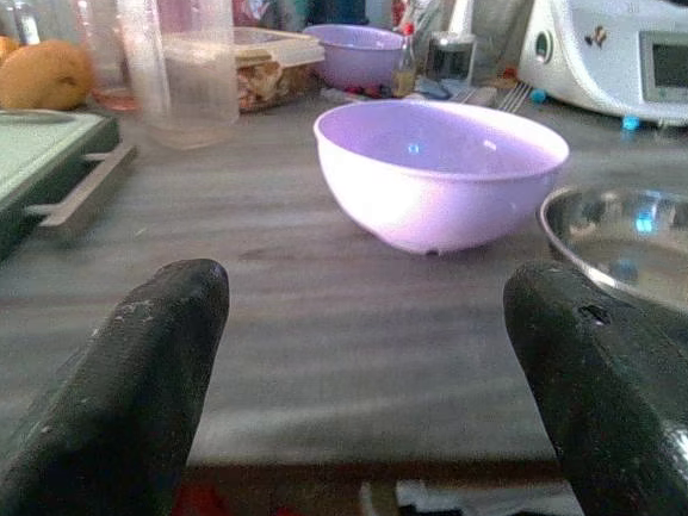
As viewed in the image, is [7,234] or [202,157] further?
[202,157]

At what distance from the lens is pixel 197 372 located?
0.267ft

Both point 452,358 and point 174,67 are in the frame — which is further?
point 174,67

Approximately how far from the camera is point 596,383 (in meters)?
0.068

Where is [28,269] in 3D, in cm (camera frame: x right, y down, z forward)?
(-15.5, 0.6, 23.2)

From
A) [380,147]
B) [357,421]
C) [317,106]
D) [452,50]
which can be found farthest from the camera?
[452,50]

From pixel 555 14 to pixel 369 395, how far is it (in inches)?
20.33

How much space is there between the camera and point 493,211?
217mm

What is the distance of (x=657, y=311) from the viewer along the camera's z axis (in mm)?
198

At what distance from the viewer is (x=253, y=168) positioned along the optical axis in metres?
0.361

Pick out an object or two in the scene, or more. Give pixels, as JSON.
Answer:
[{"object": "bowl", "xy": [439, 169]}]

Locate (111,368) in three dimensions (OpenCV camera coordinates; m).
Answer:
(-0.030, 0.014, 0.060)

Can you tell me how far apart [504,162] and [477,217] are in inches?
3.23

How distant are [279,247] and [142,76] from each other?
0.198 m

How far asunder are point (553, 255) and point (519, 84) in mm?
501

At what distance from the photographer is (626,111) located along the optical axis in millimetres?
500

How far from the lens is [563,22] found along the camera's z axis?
513 millimetres

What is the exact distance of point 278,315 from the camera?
21.2 cm
